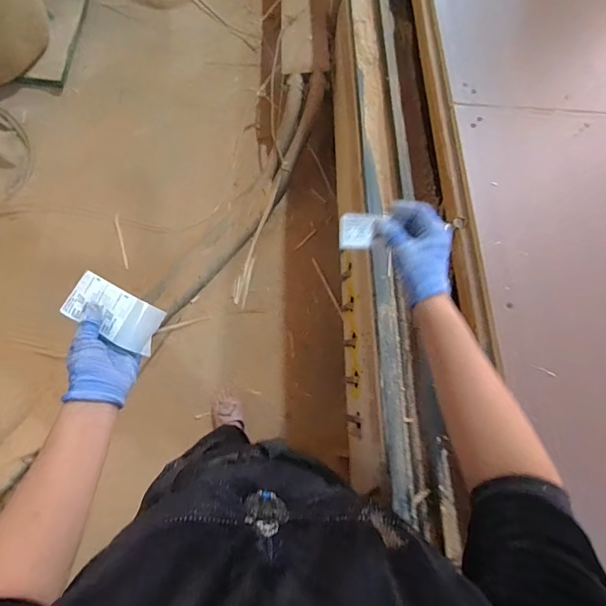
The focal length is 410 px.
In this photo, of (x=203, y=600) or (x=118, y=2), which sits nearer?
(x=203, y=600)

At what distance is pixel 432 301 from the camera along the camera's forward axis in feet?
1.533

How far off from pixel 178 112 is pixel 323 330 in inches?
42.69

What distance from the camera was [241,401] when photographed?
137.2cm

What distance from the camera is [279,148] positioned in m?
1.516

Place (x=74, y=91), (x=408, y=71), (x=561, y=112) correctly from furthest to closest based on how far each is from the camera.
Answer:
(x=74, y=91) → (x=408, y=71) → (x=561, y=112)

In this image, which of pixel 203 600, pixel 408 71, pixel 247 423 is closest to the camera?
pixel 203 600

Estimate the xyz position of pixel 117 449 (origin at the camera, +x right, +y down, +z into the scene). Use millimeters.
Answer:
(-597, 473, 1312)

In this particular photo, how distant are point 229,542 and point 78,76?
2.027 meters

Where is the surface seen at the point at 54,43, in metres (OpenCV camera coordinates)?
(-1.050, -1.094, 1.716)

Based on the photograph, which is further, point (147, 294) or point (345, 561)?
point (147, 294)

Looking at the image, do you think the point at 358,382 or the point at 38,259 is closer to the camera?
the point at 358,382

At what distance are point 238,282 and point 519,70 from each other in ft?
3.300

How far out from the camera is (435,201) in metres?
0.887

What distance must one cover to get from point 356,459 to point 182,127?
1434mm

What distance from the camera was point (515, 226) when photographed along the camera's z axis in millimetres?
717

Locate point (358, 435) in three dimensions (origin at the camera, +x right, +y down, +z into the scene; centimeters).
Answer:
(14.5, 34.5, 106.4)

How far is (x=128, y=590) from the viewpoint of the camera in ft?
0.777

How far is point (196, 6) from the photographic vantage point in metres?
1.915

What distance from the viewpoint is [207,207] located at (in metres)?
1.587

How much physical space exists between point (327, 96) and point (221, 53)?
1.831 ft

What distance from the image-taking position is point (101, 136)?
5.389ft

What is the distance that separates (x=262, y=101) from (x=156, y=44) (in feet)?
1.787
